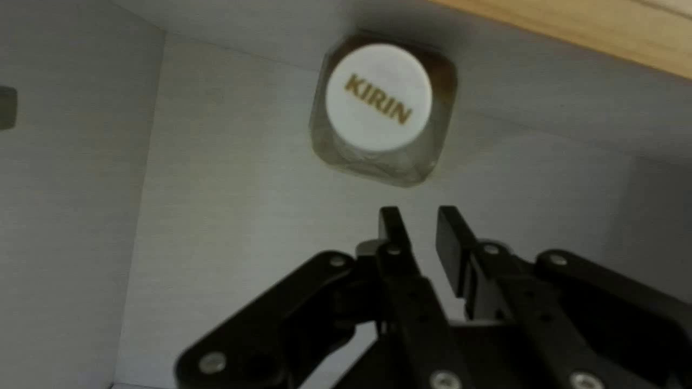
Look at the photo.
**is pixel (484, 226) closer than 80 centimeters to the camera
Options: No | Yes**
Yes

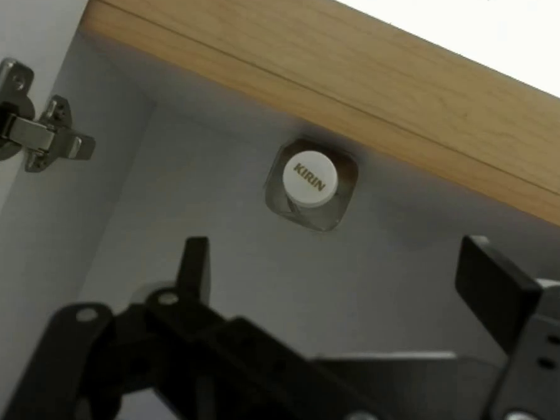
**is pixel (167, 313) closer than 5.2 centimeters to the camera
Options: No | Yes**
No

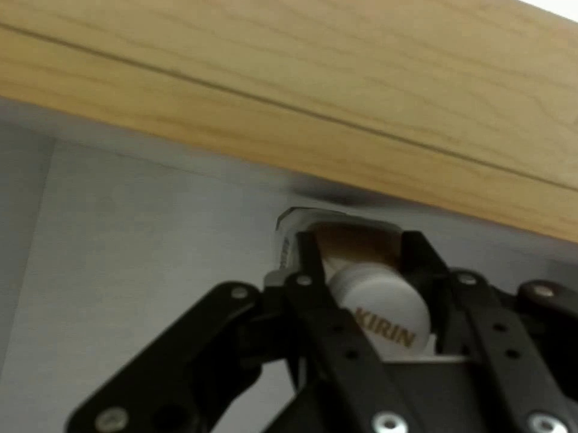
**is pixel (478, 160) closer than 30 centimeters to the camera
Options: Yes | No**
Yes

